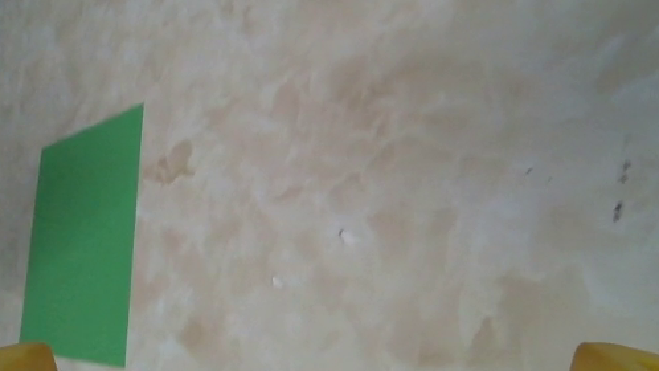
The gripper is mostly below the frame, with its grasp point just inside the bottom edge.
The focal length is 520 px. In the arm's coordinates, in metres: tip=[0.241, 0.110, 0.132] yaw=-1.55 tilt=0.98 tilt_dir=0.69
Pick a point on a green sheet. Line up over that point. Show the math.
Green sheet: at (82, 229)
Where the gripper would land: (551, 338)
Error right in the picture ≈ -0.370 m
Error up in the picture ≈ 0.075 m
Picture right, in the arm's axes = (cos(yaw), sin(yaw)) = (cos(-1.55), sin(-1.55)) = (0.021, -1.000)
Picture up, in the arm's axes = (-sin(yaw), cos(yaw)) = (1.000, 0.021)
Move = error right · picture right + error up · picture up = -0.370 · (0.021, -1.000) + 0.075 · (1.000, 0.021) = (0.067, 0.372) m
Goal = tip + move = (0.241, 0.110) + (0.067, 0.372) = (0.308, 0.482) m
Distance to move = √(0.067² + 0.372²) = 0.378 m
Lined up before the move (within 0.02 m)? 0.378 ≥ 0.02, so no
